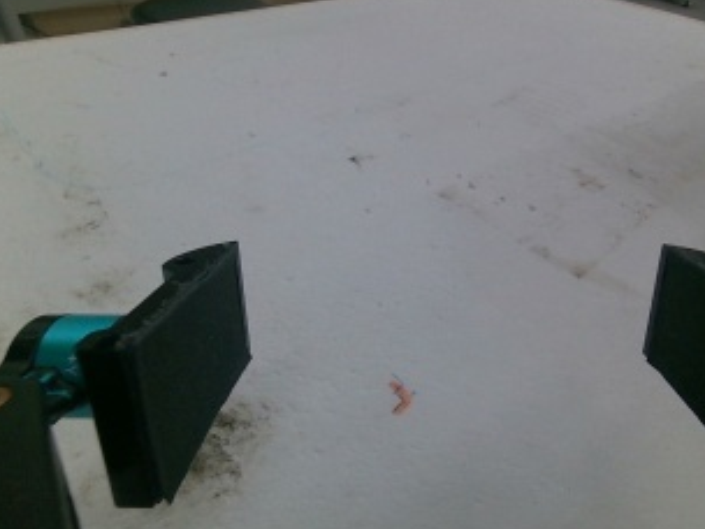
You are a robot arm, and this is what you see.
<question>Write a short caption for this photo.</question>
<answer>Open gripper over a smudged white surface</answer>
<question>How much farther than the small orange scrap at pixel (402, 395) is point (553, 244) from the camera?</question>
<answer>About 5.6 cm</answer>
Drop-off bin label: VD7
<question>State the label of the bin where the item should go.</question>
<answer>VD7</answer>
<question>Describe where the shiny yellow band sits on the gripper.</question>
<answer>The band is teal, at the left finger.</answer>
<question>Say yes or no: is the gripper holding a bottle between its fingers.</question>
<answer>No, nothing is held.</answer>
